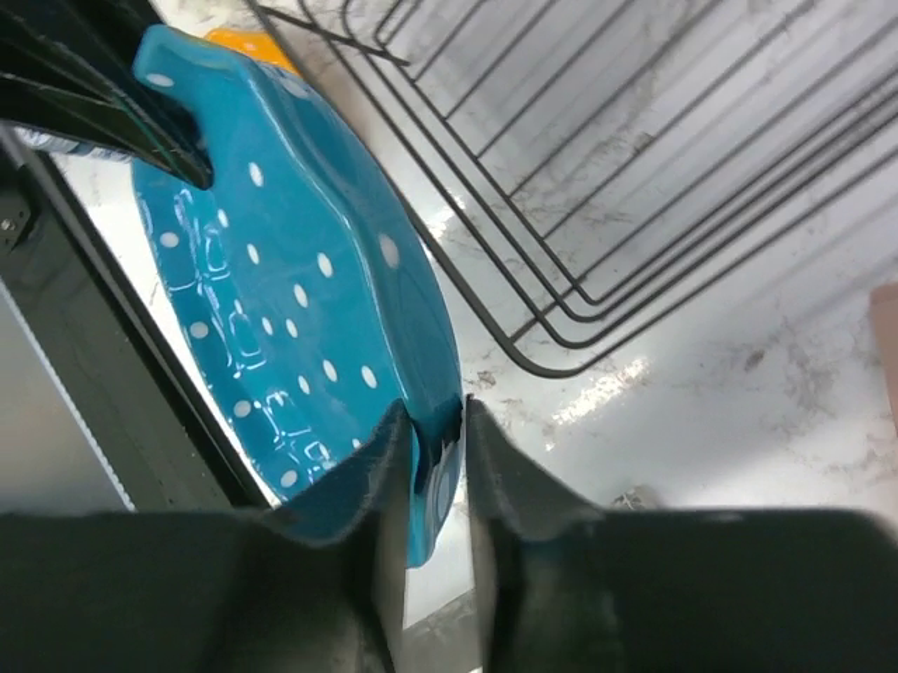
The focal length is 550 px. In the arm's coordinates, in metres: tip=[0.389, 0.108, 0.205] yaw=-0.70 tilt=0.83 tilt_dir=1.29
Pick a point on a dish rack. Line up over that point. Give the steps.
Dish rack: pixel (590, 302)
Spot straight below the gripper: (439, 414)
Error right in the picture ≈ 0.008 m
Error up in the picture ≈ 0.020 m
Picture right, in the arm's axes = (cos(yaw), sin(yaw)) = (cos(-0.70), sin(-0.70)) = (0.765, -0.644)
Picture up, in the arm's axes = (-sin(yaw), cos(yaw)) = (0.644, 0.765)
Move = error right × picture right + error up × picture up = 0.008 × (0.765, -0.644) + 0.020 × (0.644, 0.765) = (0.019, 0.010) m
New position = tip + move = (0.389, 0.108) + (0.019, 0.010) = (0.408, 0.118) m
Length of the move = √(0.019² + 0.010²) = 0.021 m
Lined up already (within 0.02 m)? 0.021 ≥ 0.02, so no
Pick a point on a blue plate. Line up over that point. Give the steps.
Blue plate: pixel (281, 281)
Spot straight below the gripper: (439, 414)
Error right in the picture ≈ -0.088 m
Error up in the picture ≈ 0.034 m
Picture right, in the arm's axes = (cos(yaw), sin(yaw)) = (cos(-0.70), sin(-0.70)) = (0.765, -0.644)
Picture up, in the arm's axes = (-sin(yaw), cos(yaw)) = (0.644, 0.765)
Move = error right × picture right + error up × picture up = -0.088 × (0.765, -0.644) + 0.034 × (0.644, 0.765) = (-0.045, 0.083) m
New position = tip + move = (0.389, 0.108) + (-0.045, 0.083) = (0.344, 0.191) m
Length of the move = √((-0.045)² + 0.083²) = 0.094 m
Lined up already (within 0.02 m)? 0.094 ≥ 0.02, so no
